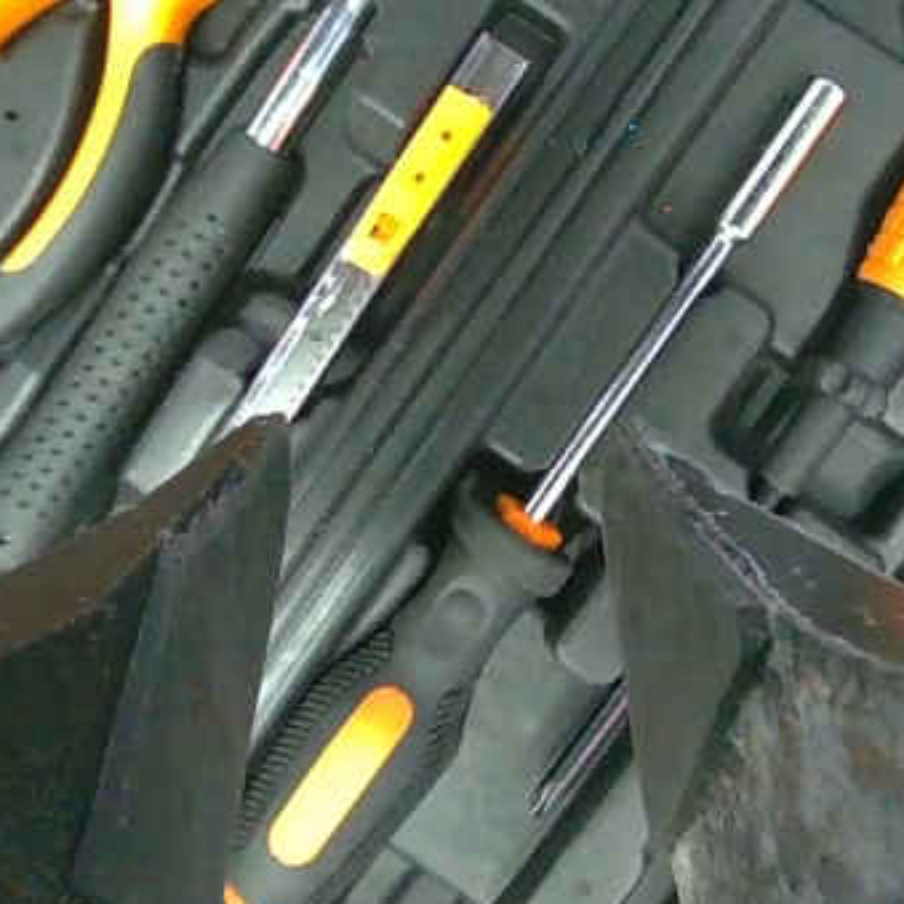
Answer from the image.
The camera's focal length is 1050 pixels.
Suppose the thin metal shaft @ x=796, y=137 gets nudged to the left in the picture; would it end up more centred? Answer: yes
If the robot turned its wrist camera as little as possible so that the thin metal shaft ended up dead centre, would it turn right or left? Answer: right
